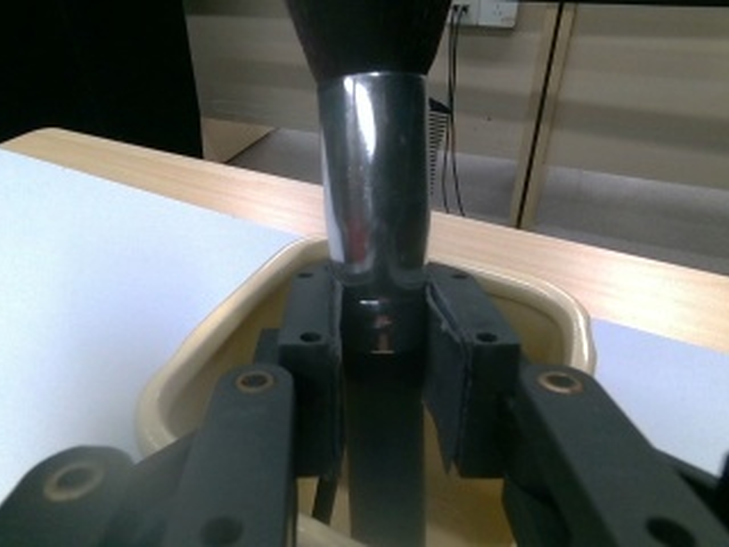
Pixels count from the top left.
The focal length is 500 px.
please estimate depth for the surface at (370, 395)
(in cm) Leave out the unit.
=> 9.1
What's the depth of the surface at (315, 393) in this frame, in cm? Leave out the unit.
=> 7.4
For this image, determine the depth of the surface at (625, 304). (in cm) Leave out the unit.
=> 31.2
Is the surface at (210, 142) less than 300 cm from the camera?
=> yes
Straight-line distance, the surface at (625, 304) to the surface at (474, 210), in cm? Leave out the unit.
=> 124.9
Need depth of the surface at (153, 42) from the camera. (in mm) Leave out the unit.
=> 1123
